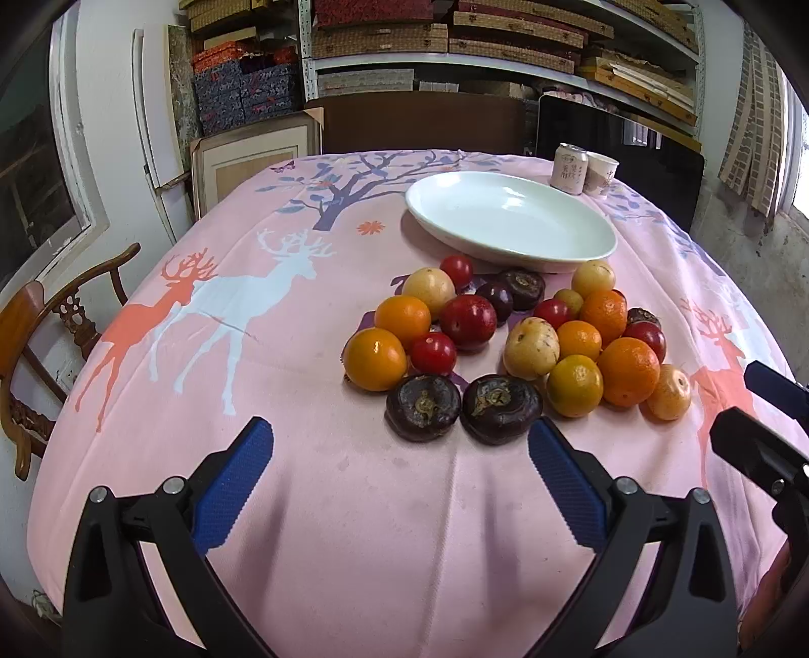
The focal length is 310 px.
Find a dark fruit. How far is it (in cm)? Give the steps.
Position in the image: (422, 407)
Opposite edges: (396, 431), (452, 382)
Apparent size = √((452 - 396)² + (431 - 382)²) = 74 px
True size ≈ 4.1 cm
Depth = focal length × true size / apparent size = 310 × 4.1 / 74 = 17.2 cm
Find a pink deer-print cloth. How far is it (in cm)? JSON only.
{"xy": [366, 542], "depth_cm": 12.7}
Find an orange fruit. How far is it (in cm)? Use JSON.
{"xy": [627, 362], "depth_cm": 15.6}
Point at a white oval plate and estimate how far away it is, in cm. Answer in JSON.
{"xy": [495, 218], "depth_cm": 35.9}
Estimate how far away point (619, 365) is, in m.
0.160
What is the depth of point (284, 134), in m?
1.022
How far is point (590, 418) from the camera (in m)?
0.172
